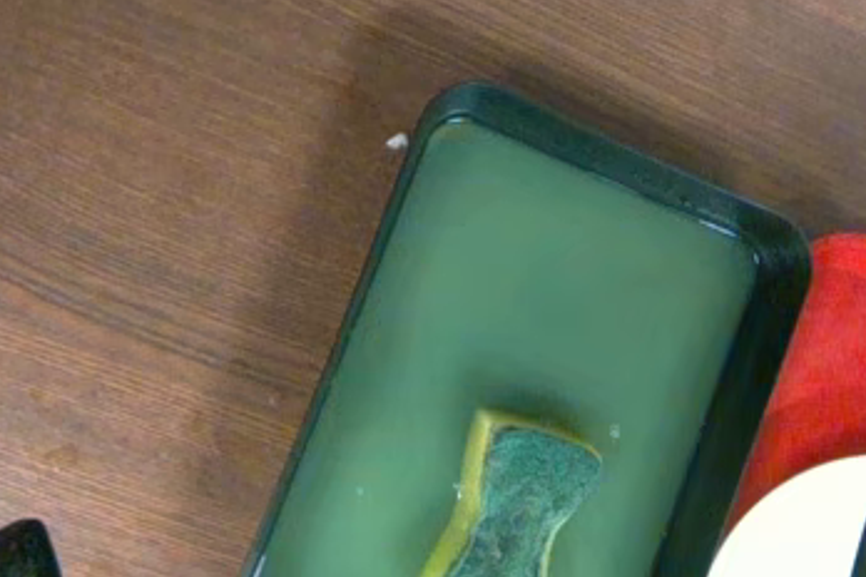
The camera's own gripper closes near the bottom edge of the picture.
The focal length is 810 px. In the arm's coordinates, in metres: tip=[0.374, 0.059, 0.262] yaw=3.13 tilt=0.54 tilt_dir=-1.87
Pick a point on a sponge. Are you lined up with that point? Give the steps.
Sponge: pixel (528, 468)
Going straight down, the gripper lands at: (356, 388)
Gap right in the picture ≈ 0.071 m
Gap up in the picture ≈ -0.032 m
Picture right, in the arm's axes = (cos(yaw), sin(yaw)) = (cos(3.13), sin(3.13)) = (-1.000, 0.012)
Picture up, in the arm's axes = (-sin(yaw), cos(yaw)) = (-0.012, -1.000)
Move = gap right × picture right + gap up × picture up = 0.071 × (-1.000, 0.012) + (-0.032) × (-0.012, -1.000) = (-0.071, 0.033) m
Goal = tip + move = (0.374, 0.059) + (-0.071, 0.033) = (0.303, 0.092) m
Distance to move = √((-0.071)² + 0.033²) = 0.078 m
Lined up (within 0.02 m)? 0.078 ≥ 0.02, so no
